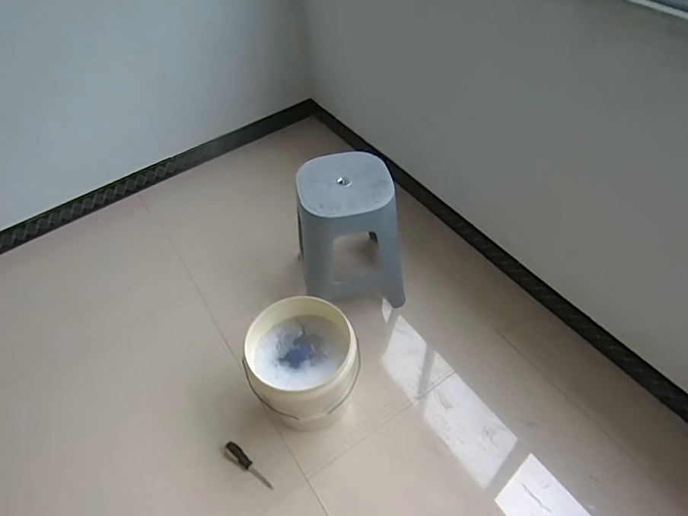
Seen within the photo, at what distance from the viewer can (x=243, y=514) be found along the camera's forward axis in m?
1.212

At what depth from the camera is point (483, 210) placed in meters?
1.749

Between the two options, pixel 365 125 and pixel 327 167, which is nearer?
pixel 327 167

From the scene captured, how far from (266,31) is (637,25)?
175.1 centimetres

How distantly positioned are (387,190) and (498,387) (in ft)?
2.571

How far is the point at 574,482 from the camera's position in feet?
4.178

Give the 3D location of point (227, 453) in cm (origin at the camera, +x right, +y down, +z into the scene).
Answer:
(-33.7, 56.4, 131.1)

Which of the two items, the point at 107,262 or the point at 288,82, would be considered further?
the point at 288,82

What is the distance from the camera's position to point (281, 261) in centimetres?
186.4

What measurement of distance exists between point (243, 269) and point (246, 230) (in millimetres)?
264

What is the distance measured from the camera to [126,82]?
2180 mm

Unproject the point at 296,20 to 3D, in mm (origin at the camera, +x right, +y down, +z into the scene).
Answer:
(-243, -1213, 2324)

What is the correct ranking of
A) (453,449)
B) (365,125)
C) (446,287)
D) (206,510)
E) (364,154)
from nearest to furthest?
1. (206,510)
2. (453,449)
3. (364,154)
4. (446,287)
5. (365,125)

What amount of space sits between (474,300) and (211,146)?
1.626 metres

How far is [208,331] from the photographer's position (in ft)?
5.306

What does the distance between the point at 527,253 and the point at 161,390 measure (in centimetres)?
135.2

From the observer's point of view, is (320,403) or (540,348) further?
(540,348)

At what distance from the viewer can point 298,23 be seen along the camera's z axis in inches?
91.72

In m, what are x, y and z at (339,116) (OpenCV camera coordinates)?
(-0.023, -0.786, 2.529)

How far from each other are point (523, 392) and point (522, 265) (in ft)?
1.482

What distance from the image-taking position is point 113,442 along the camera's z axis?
1399 millimetres

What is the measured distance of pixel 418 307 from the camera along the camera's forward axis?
1755mm

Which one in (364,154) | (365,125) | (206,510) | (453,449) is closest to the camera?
(206,510)
